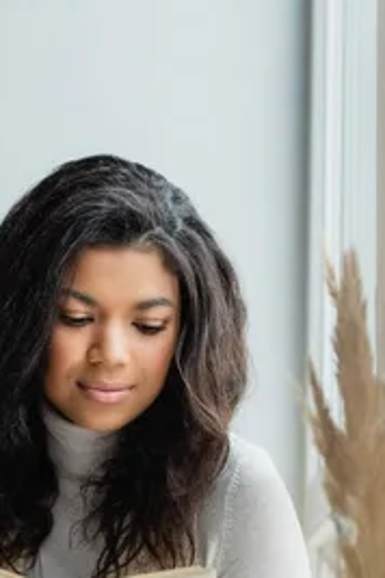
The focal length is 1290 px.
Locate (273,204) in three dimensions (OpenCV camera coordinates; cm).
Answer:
(7, -7, 109)

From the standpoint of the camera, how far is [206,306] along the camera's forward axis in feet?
3.36

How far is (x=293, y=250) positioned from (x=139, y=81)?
0.69 feet

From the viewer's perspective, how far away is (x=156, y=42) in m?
1.15

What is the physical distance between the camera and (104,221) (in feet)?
3.35

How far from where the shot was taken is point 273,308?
1.06 m

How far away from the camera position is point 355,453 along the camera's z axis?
13.2 inches

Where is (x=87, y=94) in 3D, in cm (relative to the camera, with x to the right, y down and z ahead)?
(-9, -17, 114)

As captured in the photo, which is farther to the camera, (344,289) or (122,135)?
(122,135)

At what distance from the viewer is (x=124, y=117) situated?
3.71 feet

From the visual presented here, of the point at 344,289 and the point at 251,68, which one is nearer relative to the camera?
the point at 344,289

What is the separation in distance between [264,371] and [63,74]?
33cm

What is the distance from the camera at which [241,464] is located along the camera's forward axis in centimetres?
100

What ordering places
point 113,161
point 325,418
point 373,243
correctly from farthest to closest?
point 113,161, point 373,243, point 325,418

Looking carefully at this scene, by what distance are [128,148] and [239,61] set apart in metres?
0.12

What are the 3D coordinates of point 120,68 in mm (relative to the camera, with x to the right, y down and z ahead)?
(-63, -192, 1145)

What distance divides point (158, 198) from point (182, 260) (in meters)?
0.06

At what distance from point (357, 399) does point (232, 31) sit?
82 cm

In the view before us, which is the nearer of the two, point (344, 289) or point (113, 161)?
point (344, 289)

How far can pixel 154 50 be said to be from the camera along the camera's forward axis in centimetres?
115

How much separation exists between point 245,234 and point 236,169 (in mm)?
66

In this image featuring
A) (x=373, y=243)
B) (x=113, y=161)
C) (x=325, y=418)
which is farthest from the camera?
(x=113, y=161)

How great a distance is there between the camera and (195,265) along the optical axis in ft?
3.36
